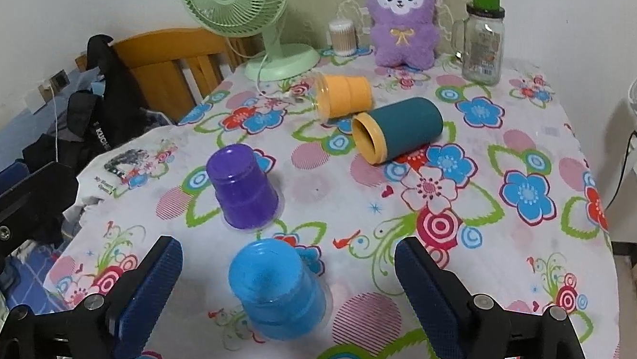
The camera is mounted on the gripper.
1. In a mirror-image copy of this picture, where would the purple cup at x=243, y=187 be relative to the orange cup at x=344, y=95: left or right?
right
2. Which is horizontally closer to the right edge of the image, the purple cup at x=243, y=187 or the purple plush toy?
the purple plush toy
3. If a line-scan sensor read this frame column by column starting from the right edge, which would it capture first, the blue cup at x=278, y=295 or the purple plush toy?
the purple plush toy
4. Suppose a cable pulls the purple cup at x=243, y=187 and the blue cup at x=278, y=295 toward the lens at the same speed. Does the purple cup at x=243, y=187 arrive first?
no
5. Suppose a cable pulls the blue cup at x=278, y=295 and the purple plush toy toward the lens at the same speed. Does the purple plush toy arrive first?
no
